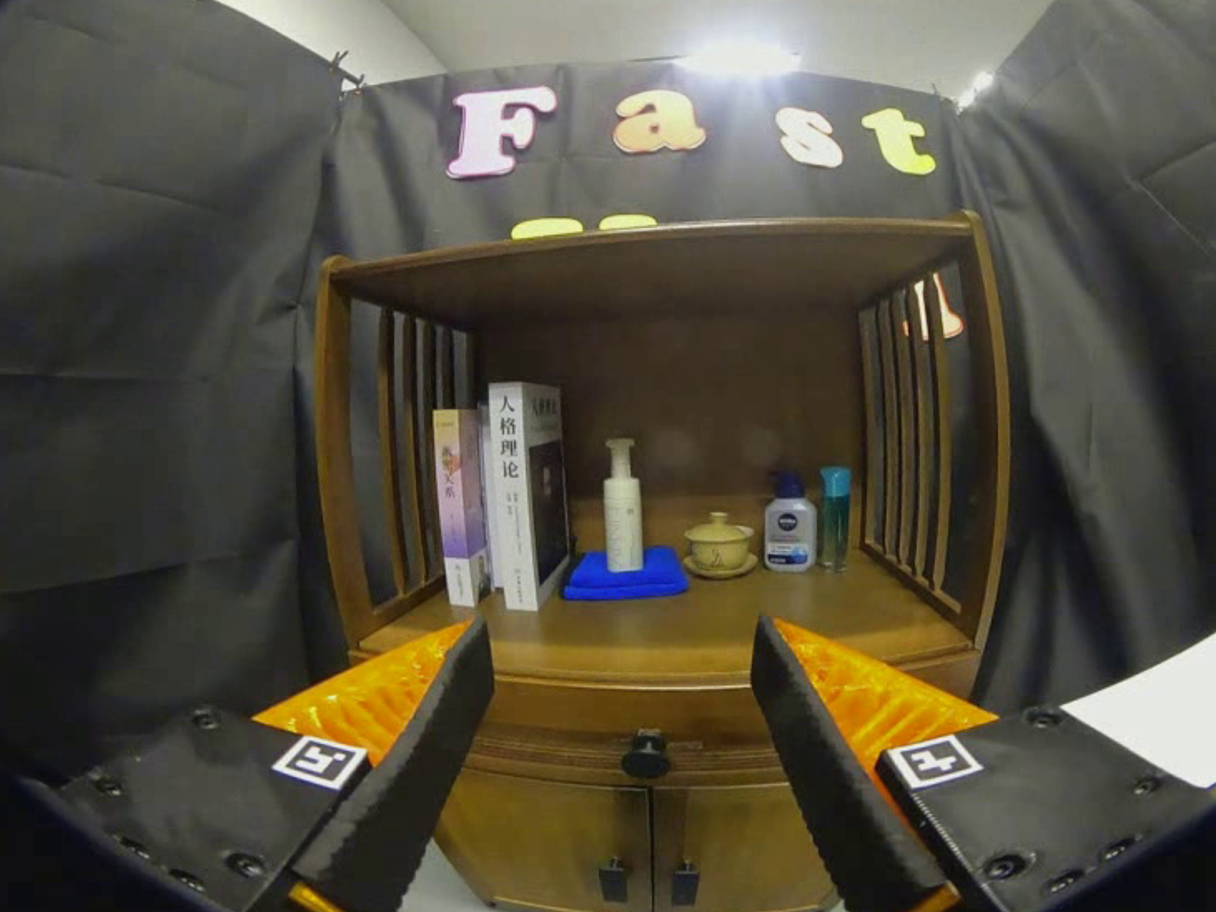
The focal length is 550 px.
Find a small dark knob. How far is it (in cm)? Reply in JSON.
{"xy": [646, 761], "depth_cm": 31.1}
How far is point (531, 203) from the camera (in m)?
1.267
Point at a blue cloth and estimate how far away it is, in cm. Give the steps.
Position in the image: (661, 578)
Opposite edges: (570, 578), (682, 569)
Size in the image = √((682 − 570)² + (578 − 569)²) = 112 px
Real size ≈ 12.4 cm
Distance = focal length × real size / size in the image = 550 × 12.4 / 112 = 60.9 cm
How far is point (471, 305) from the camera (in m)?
0.574
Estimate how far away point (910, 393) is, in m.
0.541
